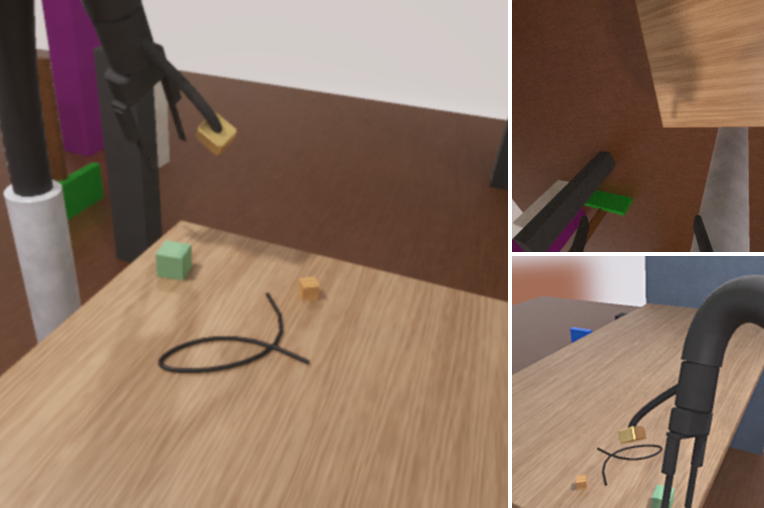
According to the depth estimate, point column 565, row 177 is 2.4 m from the camera.
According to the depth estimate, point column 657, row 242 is 2.2 m from the camera.
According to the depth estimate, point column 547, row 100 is 1.8 m from the camera.
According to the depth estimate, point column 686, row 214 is 1.7 m from the camera.
